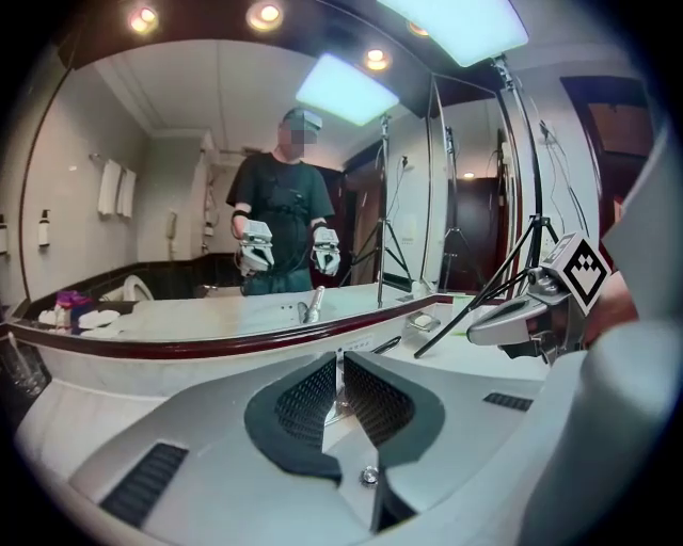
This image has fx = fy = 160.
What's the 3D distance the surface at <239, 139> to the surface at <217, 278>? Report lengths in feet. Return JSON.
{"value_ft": 5.5}
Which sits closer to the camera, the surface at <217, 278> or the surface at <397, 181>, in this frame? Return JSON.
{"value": "surface at <397, 181>"}
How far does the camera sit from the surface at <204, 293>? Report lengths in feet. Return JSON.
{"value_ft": 4.9}
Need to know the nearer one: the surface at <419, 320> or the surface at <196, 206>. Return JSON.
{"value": "surface at <419, 320>"}
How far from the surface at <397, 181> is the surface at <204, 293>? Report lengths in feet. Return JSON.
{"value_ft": 7.1}
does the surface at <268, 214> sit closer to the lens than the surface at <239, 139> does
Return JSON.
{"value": true}
